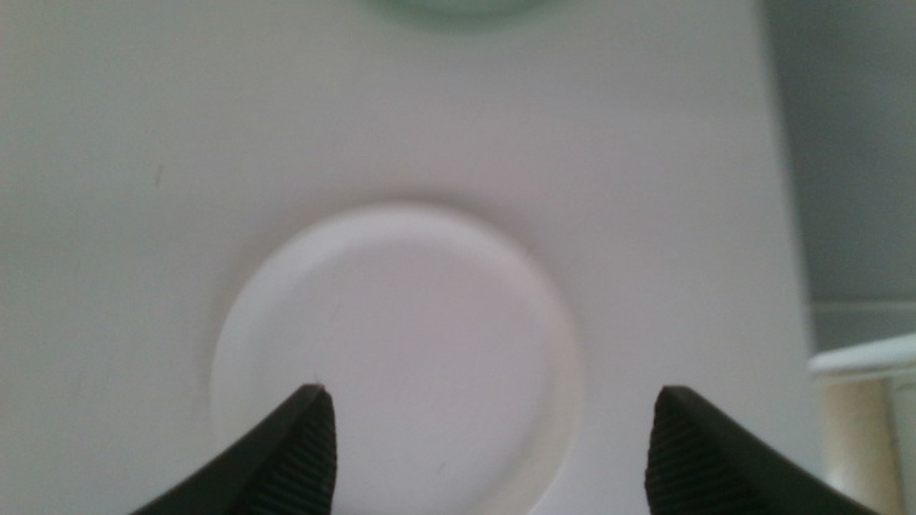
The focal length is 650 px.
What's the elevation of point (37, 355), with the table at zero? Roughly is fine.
about 0 centimeters
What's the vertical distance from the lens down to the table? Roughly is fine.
about 35 centimeters
